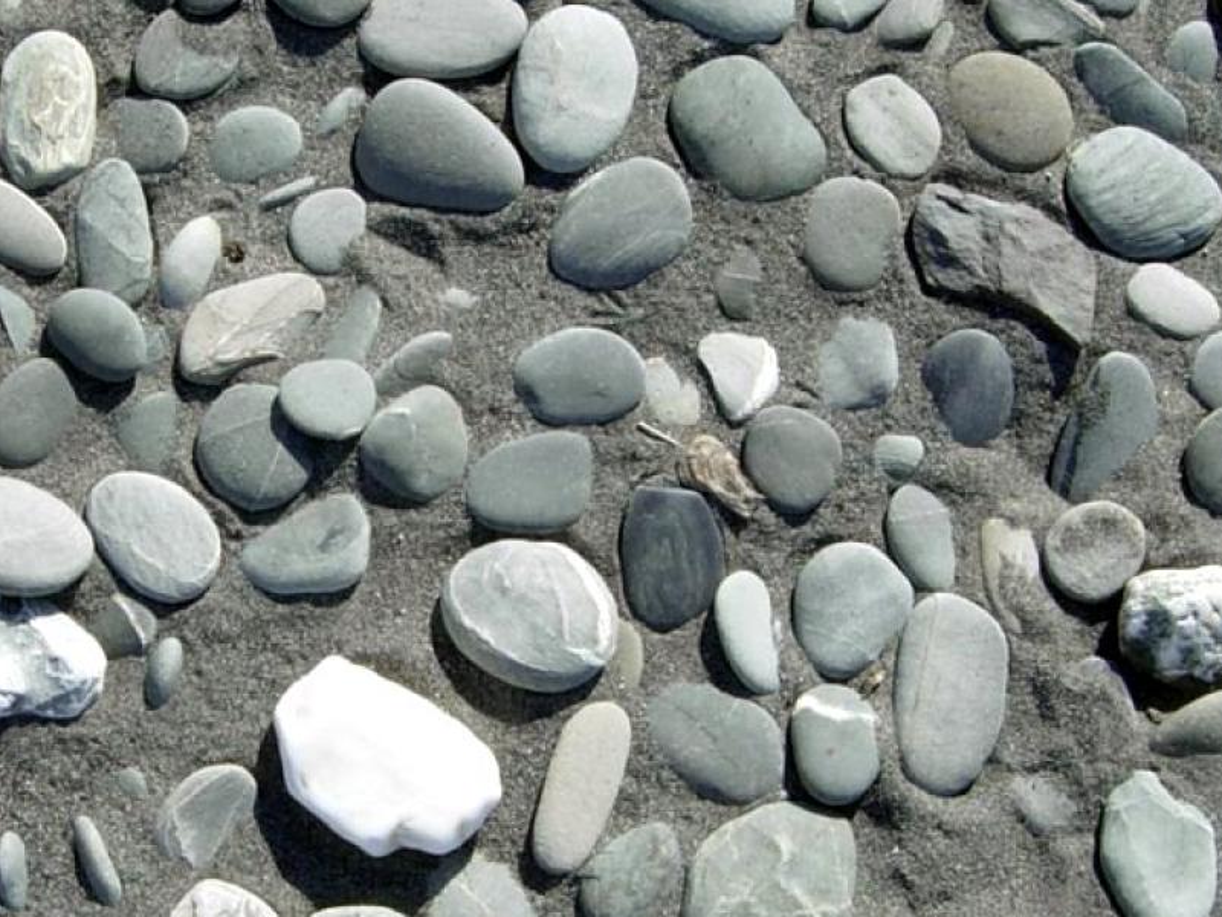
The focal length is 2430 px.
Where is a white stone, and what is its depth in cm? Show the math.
Position in the image: (382, 760)
Endpoints: (278, 697), (483, 824)
Size in pixels = √((483 − 278)² + (824 − 697)²) = 241 px
Real size ≈ 6.0 cm
Distance = focal length × real size ÷ size in pixels = 2430 × 6.0 ÷ 241 = 60.5 cm
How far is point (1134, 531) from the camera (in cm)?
63.0
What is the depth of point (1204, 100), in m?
0.660
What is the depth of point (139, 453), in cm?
63.2
